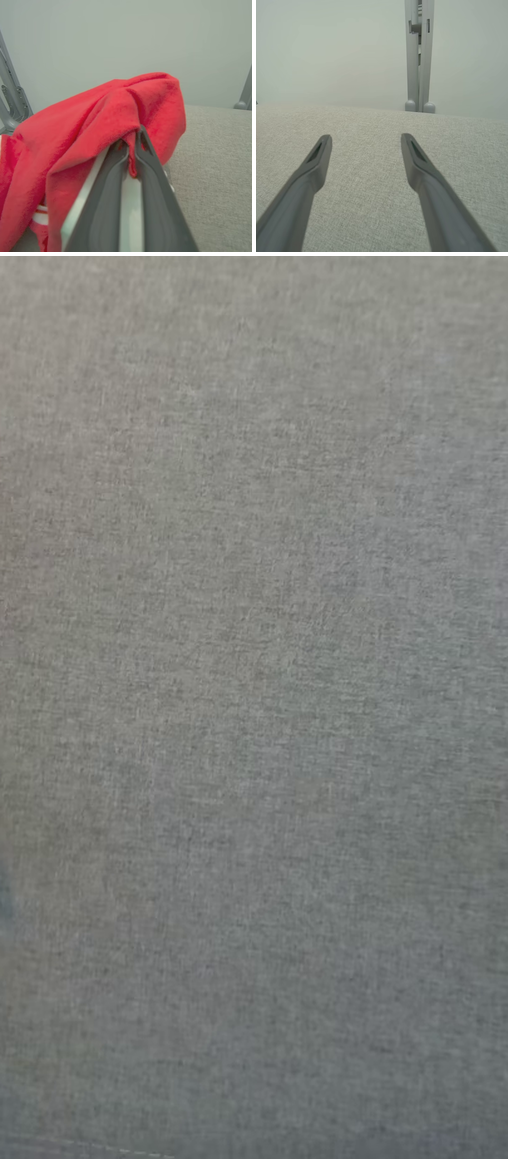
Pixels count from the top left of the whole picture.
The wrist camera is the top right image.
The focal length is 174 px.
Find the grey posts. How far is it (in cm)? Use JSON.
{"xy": [411, 52], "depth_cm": 55.4}
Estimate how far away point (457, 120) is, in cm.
30.3
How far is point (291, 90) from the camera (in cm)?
91.2
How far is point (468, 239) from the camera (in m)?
0.053
